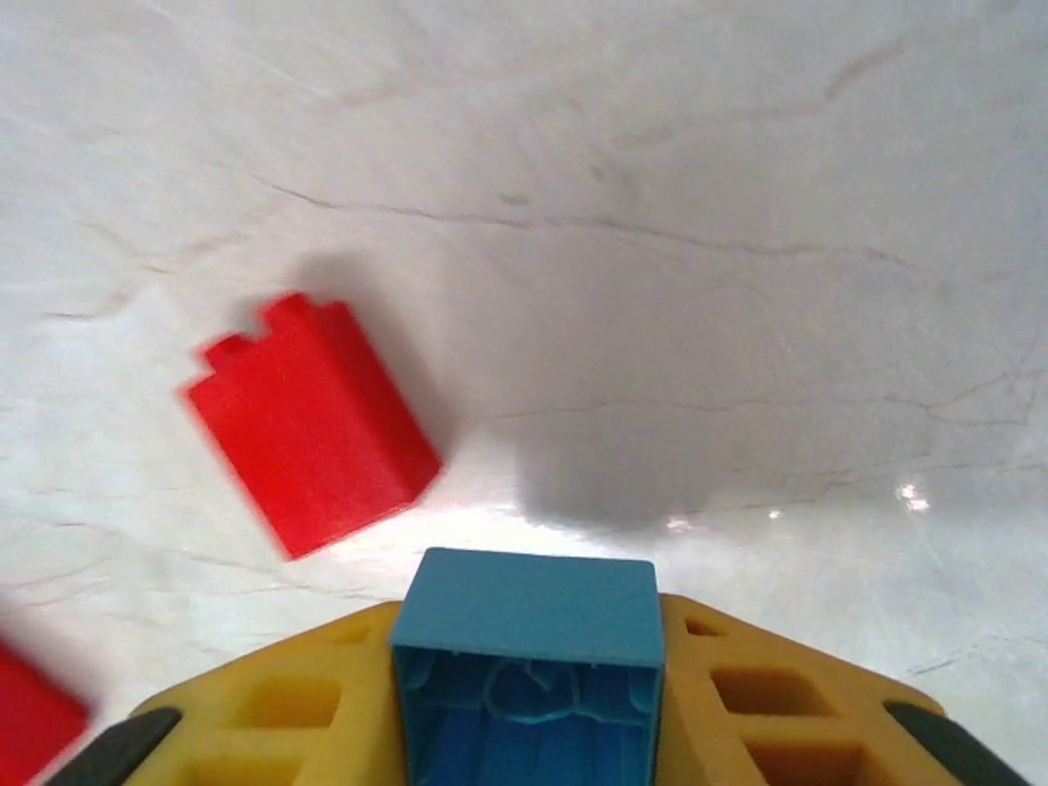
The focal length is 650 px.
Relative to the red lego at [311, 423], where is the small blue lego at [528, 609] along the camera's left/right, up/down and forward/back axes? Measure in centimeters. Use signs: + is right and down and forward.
[3.7, 2.1, -3.3]

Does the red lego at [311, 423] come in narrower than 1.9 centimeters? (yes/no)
no

